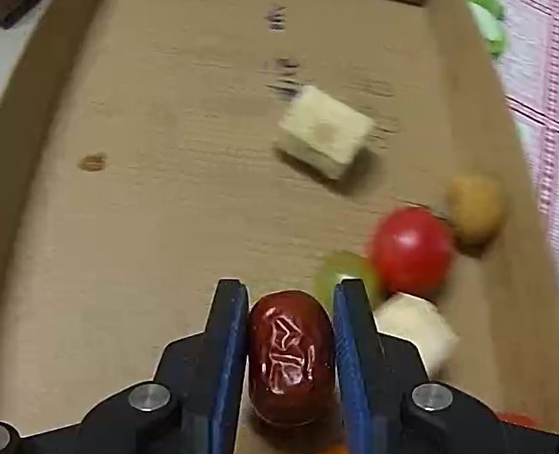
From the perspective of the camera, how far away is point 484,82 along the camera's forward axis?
0.239 meters

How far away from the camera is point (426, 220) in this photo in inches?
7.47

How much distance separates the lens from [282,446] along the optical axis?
0.168 m

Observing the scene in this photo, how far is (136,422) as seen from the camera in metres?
0.074

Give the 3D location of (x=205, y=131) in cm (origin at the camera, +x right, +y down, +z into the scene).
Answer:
(-3.2, -4.1, 22.5)

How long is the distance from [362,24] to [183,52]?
106 millimetres

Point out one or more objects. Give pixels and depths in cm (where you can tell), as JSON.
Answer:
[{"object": "green grape", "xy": [347, 266]}, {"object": "wrinkled dark red jujube", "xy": [290, 361], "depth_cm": 11.2}, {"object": "small yellowish fruit", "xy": [476, 206], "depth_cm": 20.8}, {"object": "red tomato", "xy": [410, 249], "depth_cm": 18.5}, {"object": "shallow cardboard tray", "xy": [40, 146], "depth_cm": 20.5}]

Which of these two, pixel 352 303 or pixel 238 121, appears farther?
pixel 238 121

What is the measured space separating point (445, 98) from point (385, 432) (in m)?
0.226

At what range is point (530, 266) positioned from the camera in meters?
0.195

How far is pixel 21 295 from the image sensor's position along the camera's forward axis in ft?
0.577

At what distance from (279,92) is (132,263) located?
0.354ft

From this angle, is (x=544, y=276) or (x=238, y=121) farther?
(x=238, y=121)

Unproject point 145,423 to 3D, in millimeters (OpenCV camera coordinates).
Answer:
(-20, 30, 74)

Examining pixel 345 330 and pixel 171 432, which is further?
pixel 345 330

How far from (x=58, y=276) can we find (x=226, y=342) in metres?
0.111

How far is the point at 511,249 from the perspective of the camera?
20.7 cm

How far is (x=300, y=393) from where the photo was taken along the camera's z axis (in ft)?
0.361
